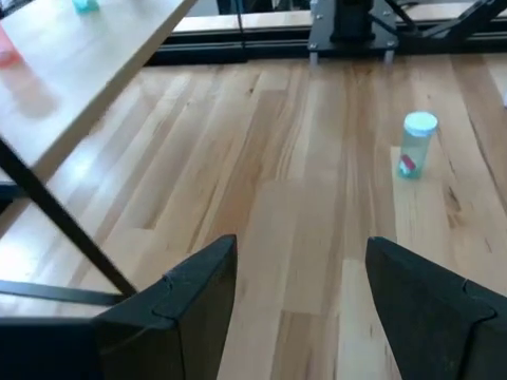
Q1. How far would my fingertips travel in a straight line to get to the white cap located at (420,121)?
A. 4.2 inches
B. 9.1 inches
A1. B

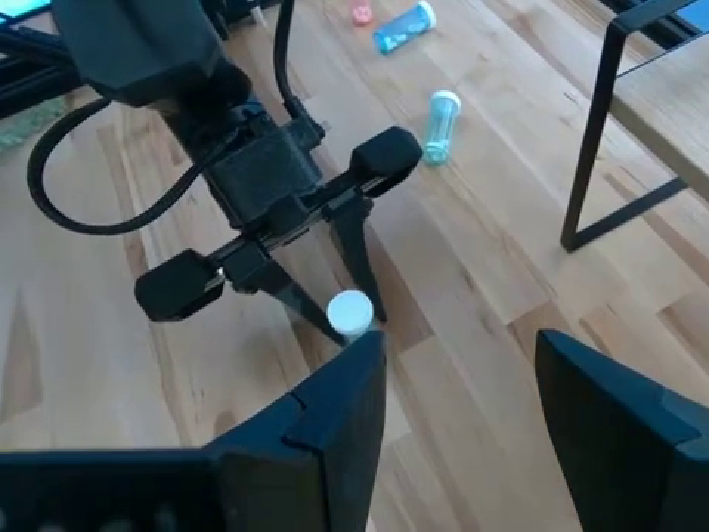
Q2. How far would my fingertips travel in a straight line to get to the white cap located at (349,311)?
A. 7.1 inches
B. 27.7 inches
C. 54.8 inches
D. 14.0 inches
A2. A

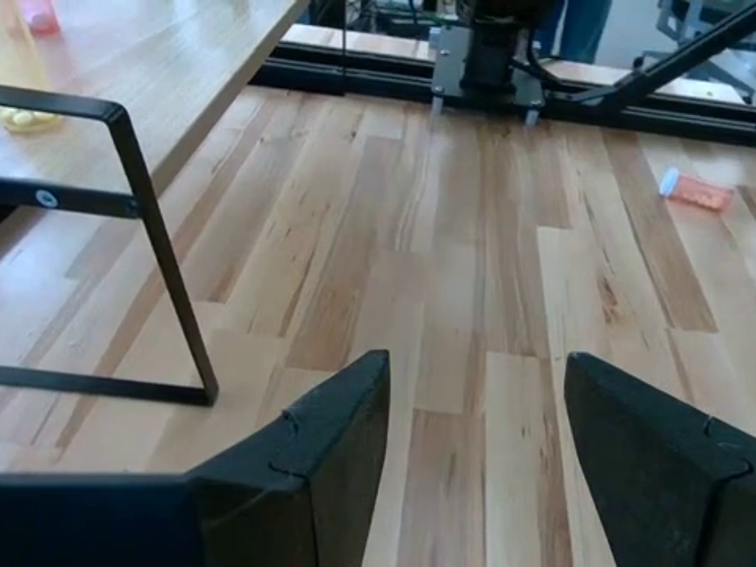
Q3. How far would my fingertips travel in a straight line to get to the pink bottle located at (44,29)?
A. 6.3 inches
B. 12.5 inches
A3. B

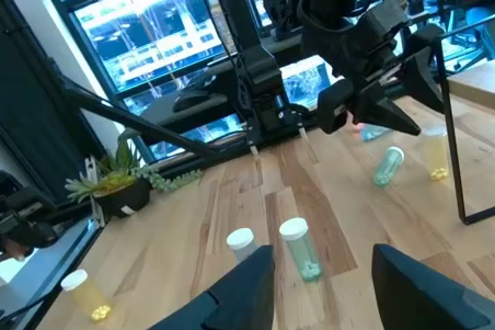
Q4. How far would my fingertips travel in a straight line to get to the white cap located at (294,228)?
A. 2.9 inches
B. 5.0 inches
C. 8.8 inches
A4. C

